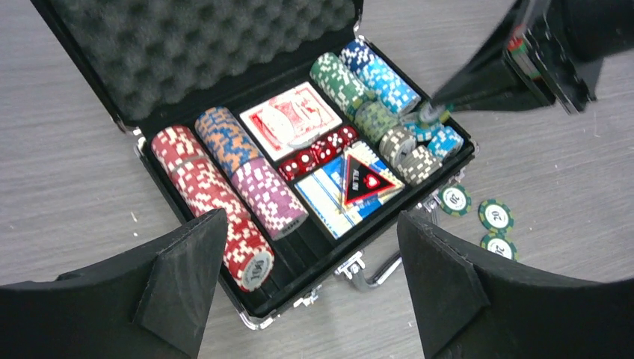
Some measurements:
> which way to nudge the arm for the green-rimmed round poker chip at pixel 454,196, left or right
The answer is right.
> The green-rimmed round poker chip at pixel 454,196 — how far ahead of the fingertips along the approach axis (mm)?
Around 134 millimeters to go.
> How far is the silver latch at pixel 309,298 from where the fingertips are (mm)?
133 millimeters in a straight line.
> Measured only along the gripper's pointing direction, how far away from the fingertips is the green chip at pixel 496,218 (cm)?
11.1 centimeters or so.
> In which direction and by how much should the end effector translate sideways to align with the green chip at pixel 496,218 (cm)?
Close to 20.0 centimeters to the right.
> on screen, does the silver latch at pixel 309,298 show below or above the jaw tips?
The silver latch at pixel 309,298 appears below the jaw tips in the image.
